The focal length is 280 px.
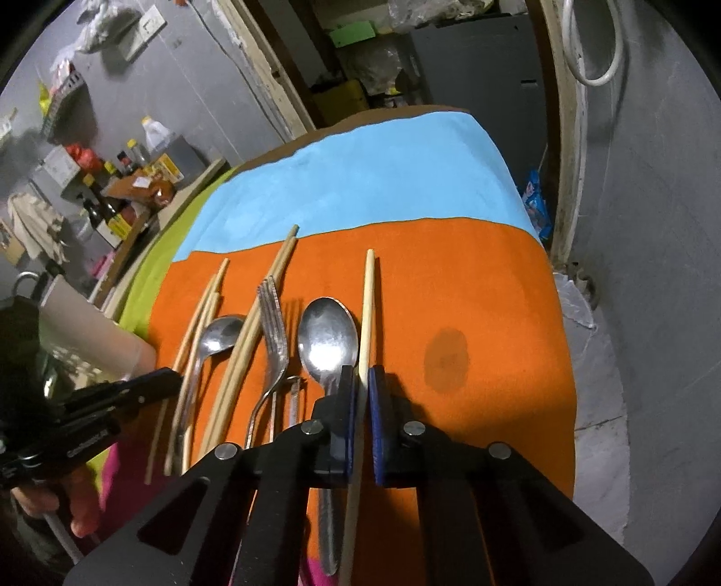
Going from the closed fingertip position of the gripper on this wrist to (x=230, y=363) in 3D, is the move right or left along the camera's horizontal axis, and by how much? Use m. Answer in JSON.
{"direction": "left", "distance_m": 0.079}

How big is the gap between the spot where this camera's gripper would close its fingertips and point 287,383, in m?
0.04

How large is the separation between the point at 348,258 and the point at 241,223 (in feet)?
0.49

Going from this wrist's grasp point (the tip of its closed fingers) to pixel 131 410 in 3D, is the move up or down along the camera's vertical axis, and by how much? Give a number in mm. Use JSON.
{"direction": "down", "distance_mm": 32}

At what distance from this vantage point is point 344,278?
165 mm

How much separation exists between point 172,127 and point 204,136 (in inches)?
4.65

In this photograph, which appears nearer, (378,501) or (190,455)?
(378,501)

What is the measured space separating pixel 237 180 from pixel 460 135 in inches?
11.29

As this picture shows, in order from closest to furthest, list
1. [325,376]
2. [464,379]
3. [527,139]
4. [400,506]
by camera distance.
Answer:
[400,506]
[464,379]
[325,376]
[527,139]

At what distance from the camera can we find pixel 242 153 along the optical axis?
2.054 feet

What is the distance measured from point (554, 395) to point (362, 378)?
8.7 cm

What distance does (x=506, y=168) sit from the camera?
18.5 cm

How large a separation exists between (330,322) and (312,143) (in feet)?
0.92

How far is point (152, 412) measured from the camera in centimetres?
16.4

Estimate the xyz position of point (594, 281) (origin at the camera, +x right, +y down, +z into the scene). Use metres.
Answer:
(0.801, -0.068, 0.682)

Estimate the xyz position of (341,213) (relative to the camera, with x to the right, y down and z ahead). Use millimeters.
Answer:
(-12, -65, 198)

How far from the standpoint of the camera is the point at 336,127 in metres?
0.32

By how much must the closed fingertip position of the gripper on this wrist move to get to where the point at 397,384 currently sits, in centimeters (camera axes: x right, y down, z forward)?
(1.7, 0.1, -1.0)

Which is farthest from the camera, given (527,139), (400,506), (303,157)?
(527,139)

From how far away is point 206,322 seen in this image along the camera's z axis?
0.19 meters

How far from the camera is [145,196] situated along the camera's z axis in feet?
1.76

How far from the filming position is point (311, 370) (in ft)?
0.46

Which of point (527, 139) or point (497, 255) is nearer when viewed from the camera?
point (497, 255)

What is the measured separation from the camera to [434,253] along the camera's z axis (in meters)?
0.15

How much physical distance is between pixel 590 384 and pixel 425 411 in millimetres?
855

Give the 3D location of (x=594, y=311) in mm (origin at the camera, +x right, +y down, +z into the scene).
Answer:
(799, 35, 682)

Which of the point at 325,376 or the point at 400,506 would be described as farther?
the point at 325,376
